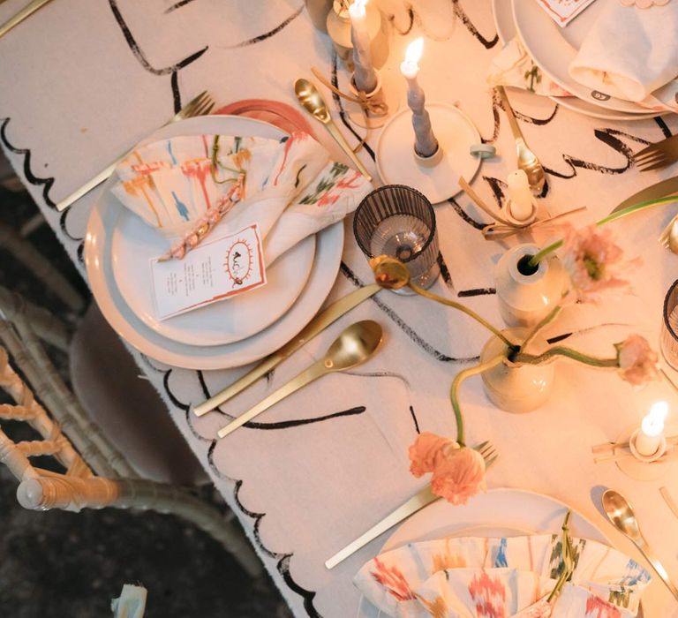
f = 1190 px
the white dinner plate at pixel [204, 352] physical width (m):
0.26
range the white dinner plate at pixel [204, 352] to the gold fork at pixel [404, 510] (m):
0.26
the gold knife at pixel [290, 347] length (m):
0.23
